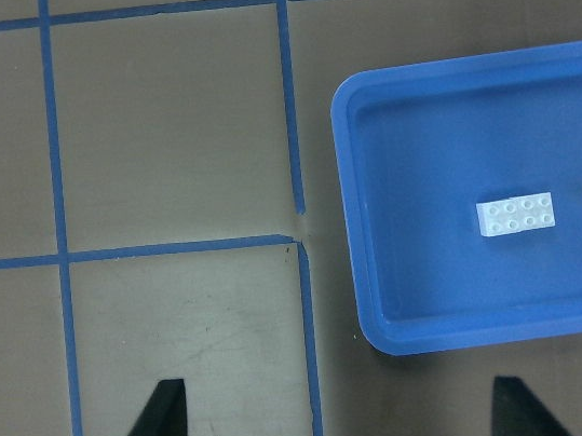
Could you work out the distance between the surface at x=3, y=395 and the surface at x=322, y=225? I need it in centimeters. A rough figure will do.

36

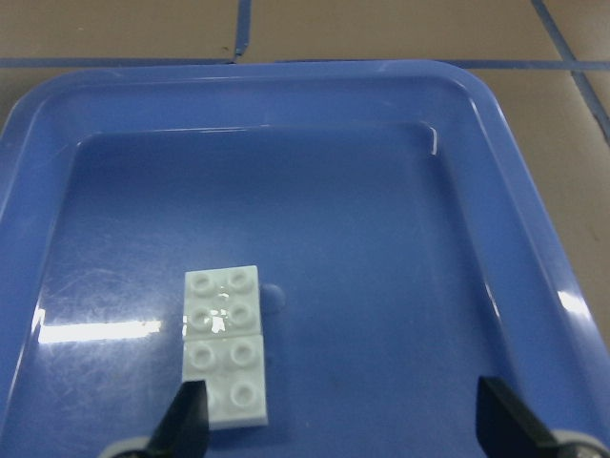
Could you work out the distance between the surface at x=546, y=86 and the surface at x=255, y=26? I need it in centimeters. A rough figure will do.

21

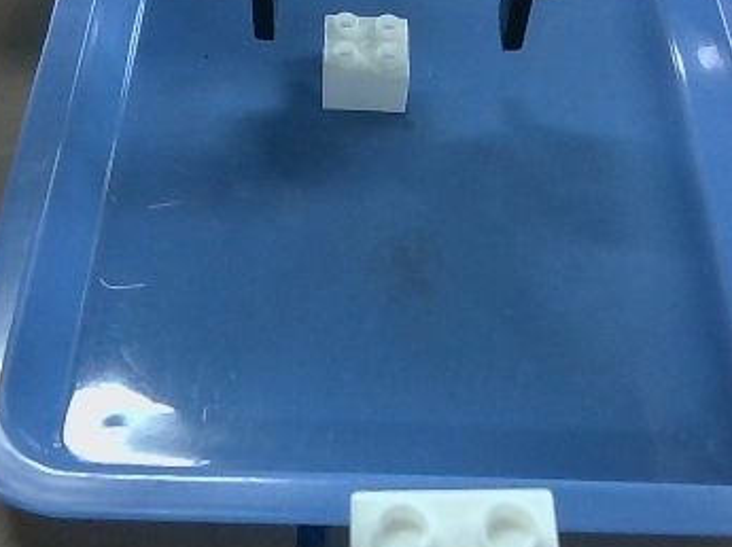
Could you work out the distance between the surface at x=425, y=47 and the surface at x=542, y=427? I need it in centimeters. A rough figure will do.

17

